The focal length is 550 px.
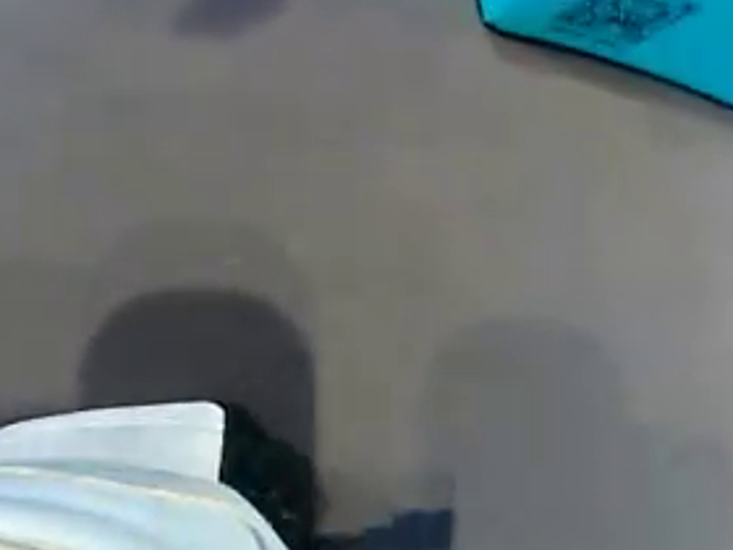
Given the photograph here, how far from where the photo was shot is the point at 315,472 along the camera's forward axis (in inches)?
6.37

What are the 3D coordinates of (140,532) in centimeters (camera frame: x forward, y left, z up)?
(7.9, 3.8, -4.1)

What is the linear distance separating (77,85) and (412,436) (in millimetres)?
160

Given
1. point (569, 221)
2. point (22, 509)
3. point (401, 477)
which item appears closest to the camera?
point (22, 509)

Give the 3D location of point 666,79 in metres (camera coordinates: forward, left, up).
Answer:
(0.228, -0.142, 0.102)

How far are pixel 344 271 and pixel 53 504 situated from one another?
11.2 cm

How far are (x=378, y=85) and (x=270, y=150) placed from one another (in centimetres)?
4.5

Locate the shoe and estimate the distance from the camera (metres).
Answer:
[40,540], 0.068 metres

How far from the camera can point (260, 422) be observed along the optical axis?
160 millimetres

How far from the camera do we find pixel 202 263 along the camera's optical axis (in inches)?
6.32

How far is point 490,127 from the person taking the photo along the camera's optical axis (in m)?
0.194

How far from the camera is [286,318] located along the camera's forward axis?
6.52 inches

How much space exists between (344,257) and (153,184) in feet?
0.209

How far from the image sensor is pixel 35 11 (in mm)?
155

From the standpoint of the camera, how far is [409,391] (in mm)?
173

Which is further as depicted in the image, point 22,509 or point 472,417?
point 472,417

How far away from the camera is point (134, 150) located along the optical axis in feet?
0.522

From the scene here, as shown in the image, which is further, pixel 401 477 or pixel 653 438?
pixel 653 438
